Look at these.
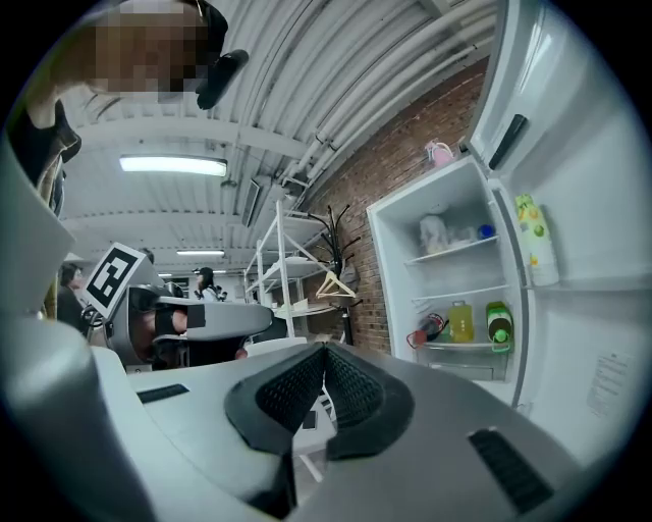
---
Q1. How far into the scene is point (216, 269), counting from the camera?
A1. Looks like 389 cm.

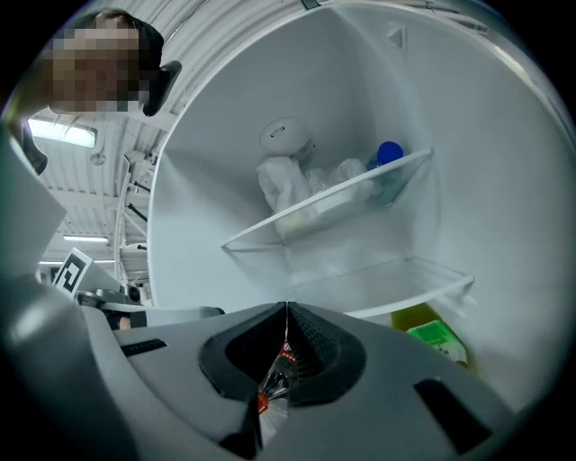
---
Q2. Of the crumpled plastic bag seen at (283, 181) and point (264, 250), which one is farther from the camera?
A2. Point (264, 250) is further.

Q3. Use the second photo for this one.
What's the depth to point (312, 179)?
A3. I'd say 29 cm.

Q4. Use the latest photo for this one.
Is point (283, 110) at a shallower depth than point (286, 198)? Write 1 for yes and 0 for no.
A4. 1

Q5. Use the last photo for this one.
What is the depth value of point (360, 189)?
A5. It's roughly 23 cm from the lens.

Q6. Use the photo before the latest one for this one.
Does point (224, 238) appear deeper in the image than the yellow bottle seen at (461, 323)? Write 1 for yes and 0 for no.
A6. 1

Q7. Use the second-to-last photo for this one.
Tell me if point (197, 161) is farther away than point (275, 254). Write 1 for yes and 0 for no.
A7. 0

